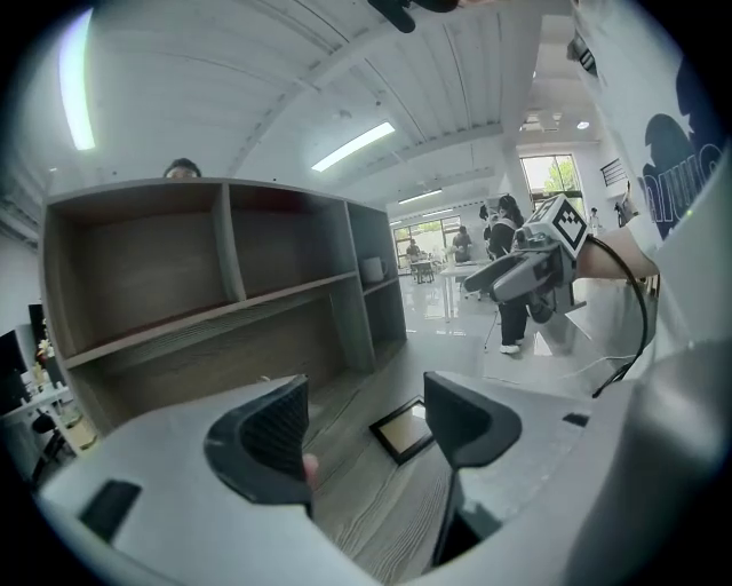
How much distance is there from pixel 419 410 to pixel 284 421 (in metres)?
0.42

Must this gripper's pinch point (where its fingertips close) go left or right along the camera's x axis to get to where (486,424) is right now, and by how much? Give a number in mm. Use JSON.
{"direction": "right", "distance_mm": 31}

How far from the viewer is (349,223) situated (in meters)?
0.47

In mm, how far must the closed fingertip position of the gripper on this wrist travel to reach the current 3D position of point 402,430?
336

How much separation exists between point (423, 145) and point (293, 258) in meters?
3.22

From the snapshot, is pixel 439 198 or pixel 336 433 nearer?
pixel 336 433

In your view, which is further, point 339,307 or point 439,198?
point 439,198

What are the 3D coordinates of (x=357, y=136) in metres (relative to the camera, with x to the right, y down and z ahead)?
(-0.117, -1.748, 1.562)

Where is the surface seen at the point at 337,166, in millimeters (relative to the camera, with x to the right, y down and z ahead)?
(-538, -2262, 2702)

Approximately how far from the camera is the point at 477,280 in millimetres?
273

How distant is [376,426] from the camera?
339mm

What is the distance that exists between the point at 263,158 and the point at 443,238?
3.88 m

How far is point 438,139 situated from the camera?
2178 millimetres

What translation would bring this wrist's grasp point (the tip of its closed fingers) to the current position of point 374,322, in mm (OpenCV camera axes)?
(23, 88, 675)

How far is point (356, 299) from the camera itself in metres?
0.52

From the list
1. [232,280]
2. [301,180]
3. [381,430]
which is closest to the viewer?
[232,280]

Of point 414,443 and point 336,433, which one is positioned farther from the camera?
point 336,433

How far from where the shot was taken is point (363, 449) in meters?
0.29

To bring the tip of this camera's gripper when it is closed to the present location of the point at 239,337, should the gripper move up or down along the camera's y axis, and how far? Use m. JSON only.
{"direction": "down", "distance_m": 0.053}

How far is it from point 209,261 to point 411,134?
3119 millimetres

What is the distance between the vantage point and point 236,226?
34.0 cm

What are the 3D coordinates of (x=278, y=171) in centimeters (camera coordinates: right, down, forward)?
(-148.7, -200.9, 234.8)

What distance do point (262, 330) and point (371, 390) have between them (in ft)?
1.14

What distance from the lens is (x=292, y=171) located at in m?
2.48

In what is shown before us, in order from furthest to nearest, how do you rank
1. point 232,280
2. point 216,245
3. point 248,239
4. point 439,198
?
1. point 439,198
2. point 248,239
3. point 216,245
4. point 232,280

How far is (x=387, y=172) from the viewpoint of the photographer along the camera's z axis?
117.75 inches

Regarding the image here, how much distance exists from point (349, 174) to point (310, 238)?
3.36 meters
